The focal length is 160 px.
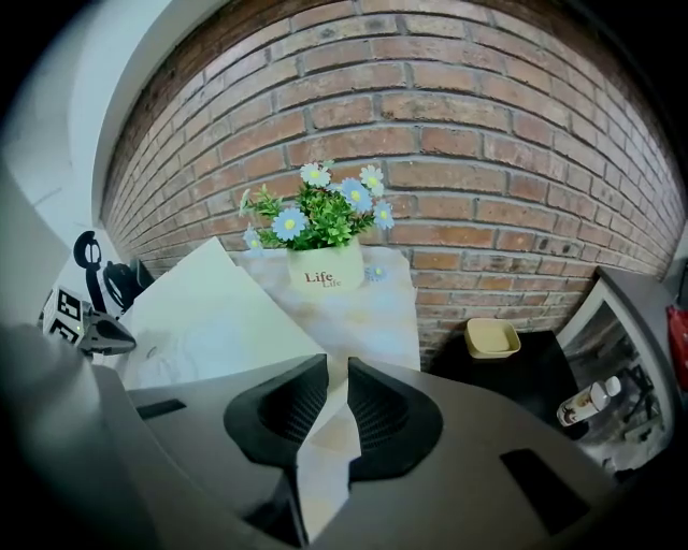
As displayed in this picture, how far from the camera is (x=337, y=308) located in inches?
8.86

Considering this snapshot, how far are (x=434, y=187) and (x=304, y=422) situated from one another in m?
0.362

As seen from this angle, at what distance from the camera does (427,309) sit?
16.81 inches

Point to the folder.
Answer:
[204,305]

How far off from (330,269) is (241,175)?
32.6 cm

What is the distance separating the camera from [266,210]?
174 mm

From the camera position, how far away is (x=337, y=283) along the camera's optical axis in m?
0.235

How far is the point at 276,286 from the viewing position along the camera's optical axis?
291 millimetres

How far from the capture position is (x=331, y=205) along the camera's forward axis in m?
0.170

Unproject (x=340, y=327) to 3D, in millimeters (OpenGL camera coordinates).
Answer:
(-3, -65, -201)

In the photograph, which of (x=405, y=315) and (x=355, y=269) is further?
(x=355, y=269)

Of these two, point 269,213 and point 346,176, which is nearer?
point 269,213

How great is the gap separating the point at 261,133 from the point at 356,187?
0.948ft

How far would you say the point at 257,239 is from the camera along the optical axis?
0.179 metres

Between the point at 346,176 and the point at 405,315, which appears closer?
the point at 405,315

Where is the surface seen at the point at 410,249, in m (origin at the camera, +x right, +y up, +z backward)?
(0.148, 0.057, -0.338)

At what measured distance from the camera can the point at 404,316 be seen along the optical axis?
0.689ft

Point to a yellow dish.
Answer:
[491, 337]

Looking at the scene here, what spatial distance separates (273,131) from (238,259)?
0.331 meters
